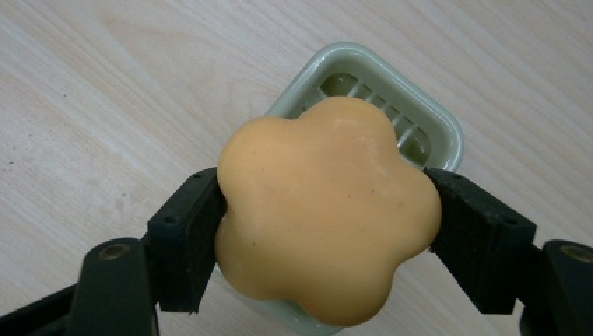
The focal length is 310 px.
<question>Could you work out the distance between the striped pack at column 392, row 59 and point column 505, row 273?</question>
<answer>No striped pack in view.</answer>
<question>Checking: how far is the orange flower soap at column 325, row 210 from my camera right now?</question>
<answer>7.4 cm.</answer>
<question>What's the depth to the green dish at column 427, row 137?</question>
<answer>15.1 cm.</answer>
